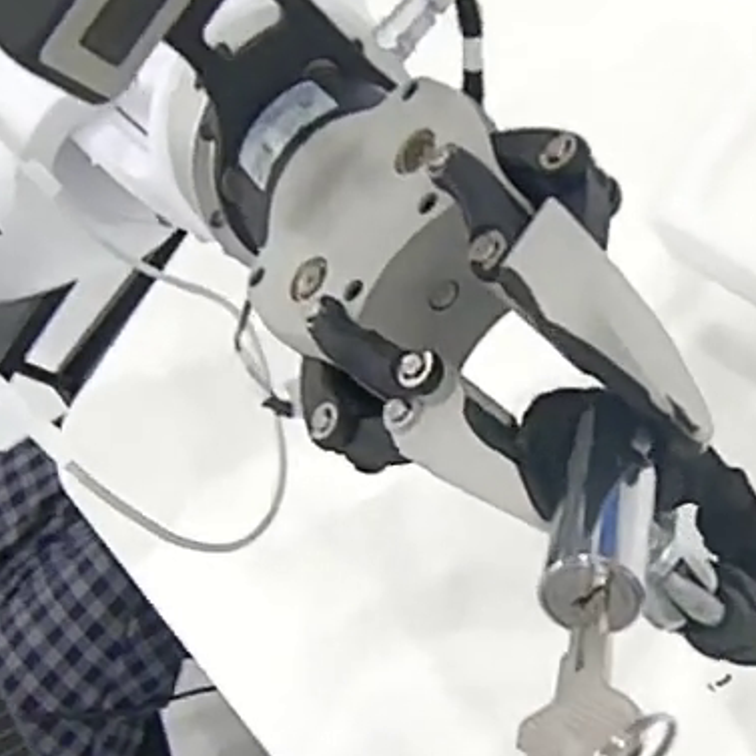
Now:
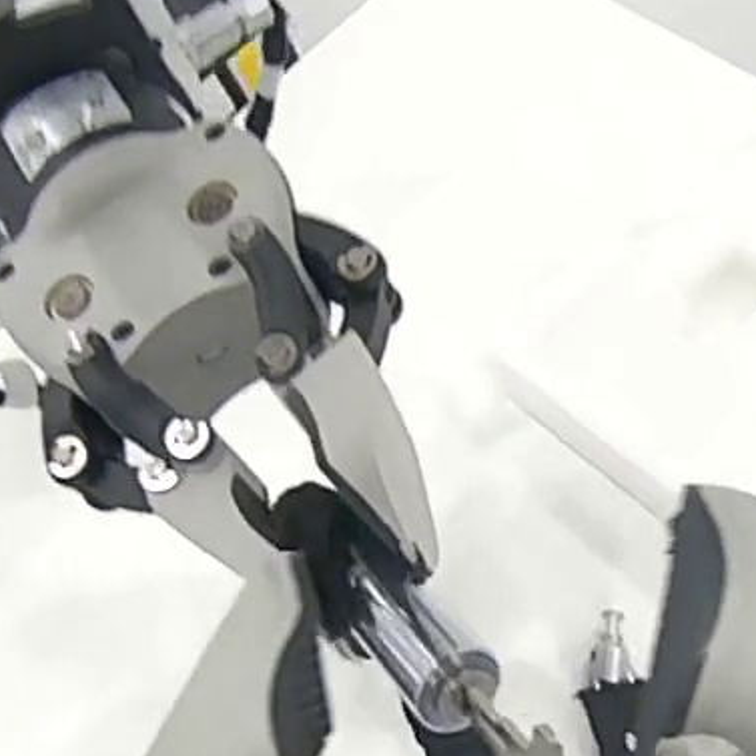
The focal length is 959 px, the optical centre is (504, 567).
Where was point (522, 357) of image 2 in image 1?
[684, 211]
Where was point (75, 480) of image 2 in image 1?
[331, 441]
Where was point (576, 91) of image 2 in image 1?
out of view
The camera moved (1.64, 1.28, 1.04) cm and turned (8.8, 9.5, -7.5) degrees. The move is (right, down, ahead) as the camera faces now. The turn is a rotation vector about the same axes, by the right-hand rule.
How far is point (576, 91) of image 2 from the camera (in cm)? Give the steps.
Same point in image 1: out of view, so can't triangulate
Depth by eye ≈ 55.3 cm
